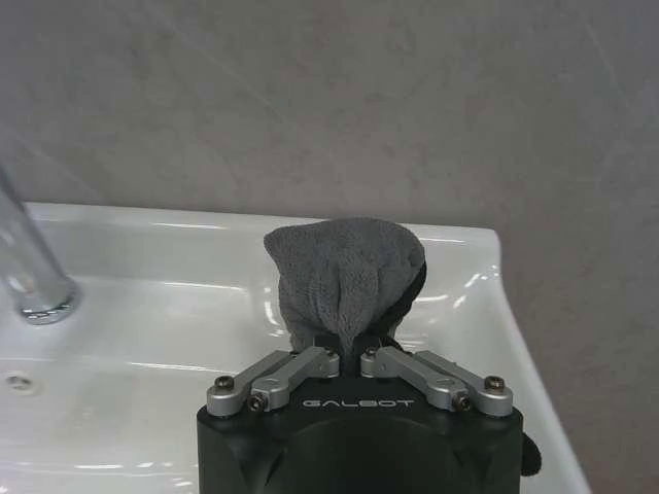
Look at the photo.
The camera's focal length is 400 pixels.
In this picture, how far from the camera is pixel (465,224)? 38.2 centimeters
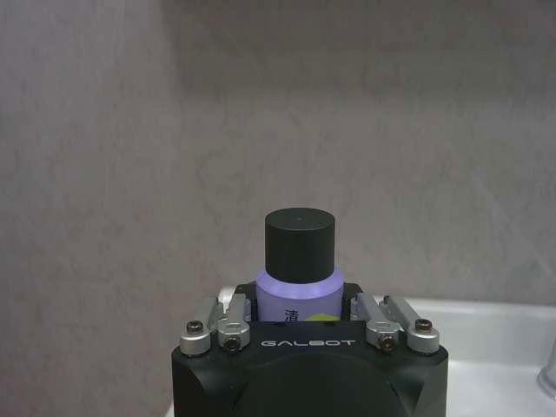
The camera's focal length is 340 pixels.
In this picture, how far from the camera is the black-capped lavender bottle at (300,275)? 17.3 centimeters
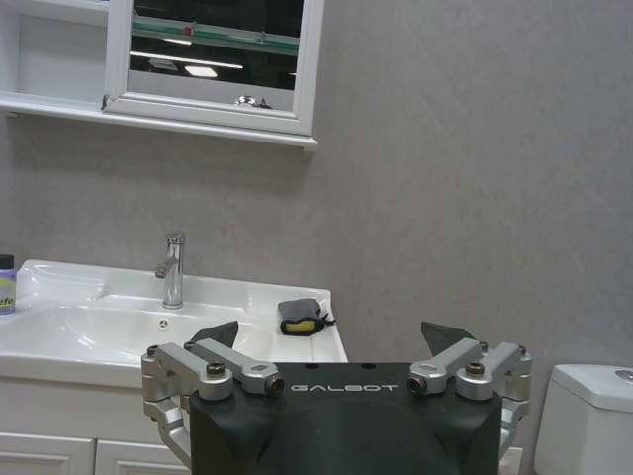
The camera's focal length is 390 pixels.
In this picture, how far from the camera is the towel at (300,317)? 87.4 centimeters
